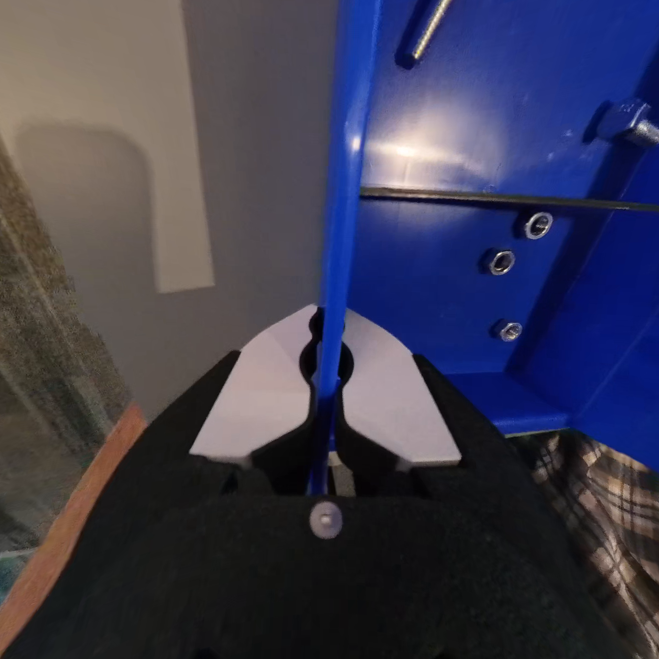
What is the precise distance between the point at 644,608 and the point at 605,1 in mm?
486

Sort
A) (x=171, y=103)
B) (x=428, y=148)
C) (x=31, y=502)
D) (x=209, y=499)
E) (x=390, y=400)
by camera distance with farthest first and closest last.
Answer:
1. (x=31, y=502)
2. (x=428, y=148)
3. (x=171, y=103)
4. (x=390, y=400)
5. (x=209, y=499)

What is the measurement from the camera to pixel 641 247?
0.162m

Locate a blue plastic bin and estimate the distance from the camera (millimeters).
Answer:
[347, 178], 59 millimeters

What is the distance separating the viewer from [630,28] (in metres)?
0.134

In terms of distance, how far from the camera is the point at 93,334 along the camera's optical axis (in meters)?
0.915

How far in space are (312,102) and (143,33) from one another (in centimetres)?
6.9

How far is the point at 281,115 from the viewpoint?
0.129 metres

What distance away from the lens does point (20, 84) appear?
110mm

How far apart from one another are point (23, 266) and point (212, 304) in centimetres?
102.1

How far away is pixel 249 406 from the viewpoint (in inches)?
2.95

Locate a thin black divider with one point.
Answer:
[499, 203]

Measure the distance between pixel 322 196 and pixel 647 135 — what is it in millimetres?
175

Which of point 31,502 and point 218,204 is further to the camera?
point 31,502

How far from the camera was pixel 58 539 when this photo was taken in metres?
0.303

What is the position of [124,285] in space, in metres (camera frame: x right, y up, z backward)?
(-0.115, 0.025, -0.155)

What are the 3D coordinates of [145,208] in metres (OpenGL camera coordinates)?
(-0.092, 0.061, -0.138)

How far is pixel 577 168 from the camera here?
0.160m

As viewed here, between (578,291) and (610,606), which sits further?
(610,606)
